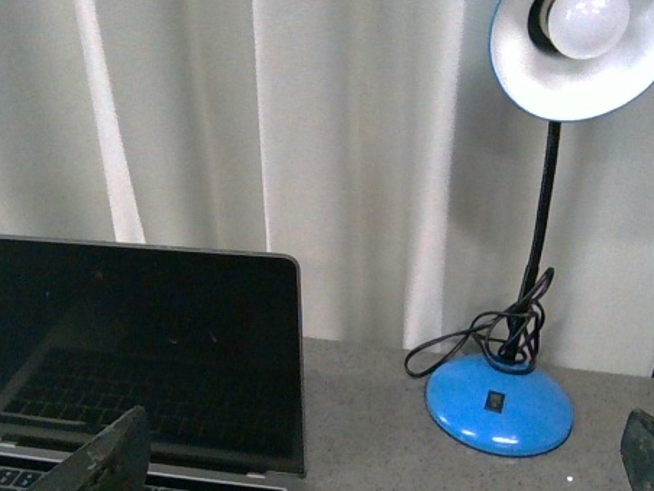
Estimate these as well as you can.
### Suppose I flip the picture like a mirror. Where does the blue desk lamp land relative to the laptop lid: left or right?
Left.

### If the picture were flipped upside down, would the laptop lid be below the blue desk lamp?
No.

### When the blue desk lamp is dragged toward the photo's centre, which side of it trails, left or right?
Right.

### If the gripper ignored the item closer to the image's top edge, which of the blue desk lamp or the laptop lid would it pick?
The laptop lid.

### Which half of a mirrored copy of this photo contains the laptop lid, right or left?
Right.

